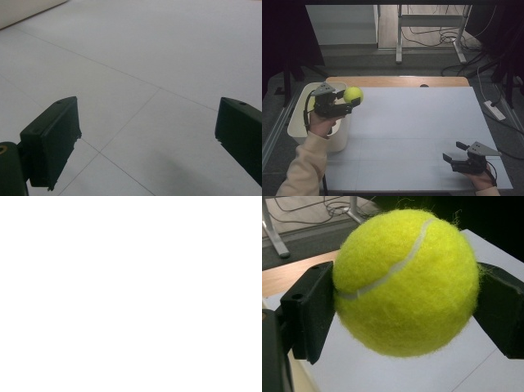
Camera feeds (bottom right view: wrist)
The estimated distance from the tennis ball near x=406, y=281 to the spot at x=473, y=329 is 0.347 m.
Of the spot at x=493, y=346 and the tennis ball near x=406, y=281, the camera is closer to the tennis ball near x=406, y=281.
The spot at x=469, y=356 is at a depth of 0.334 m.
